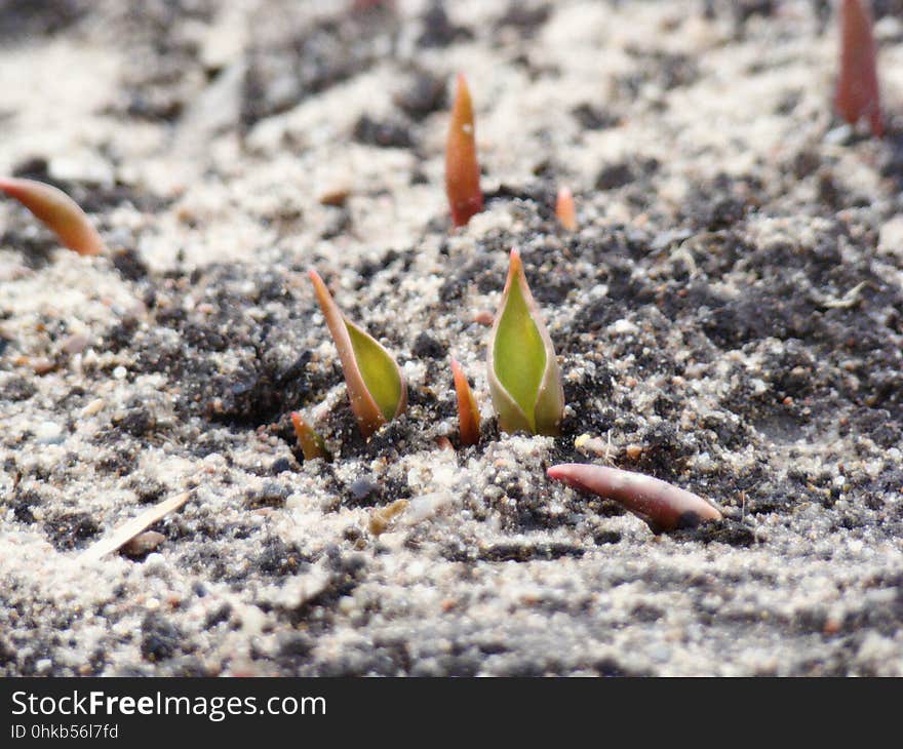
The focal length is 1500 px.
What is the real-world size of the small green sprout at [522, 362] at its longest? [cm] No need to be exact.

roughly 3 centimetres

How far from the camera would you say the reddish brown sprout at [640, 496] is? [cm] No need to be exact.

roughly 27 centimetres

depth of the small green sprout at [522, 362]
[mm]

roughly 282 millimetres

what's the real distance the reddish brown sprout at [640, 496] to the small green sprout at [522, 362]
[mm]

roughly 33 millimetres

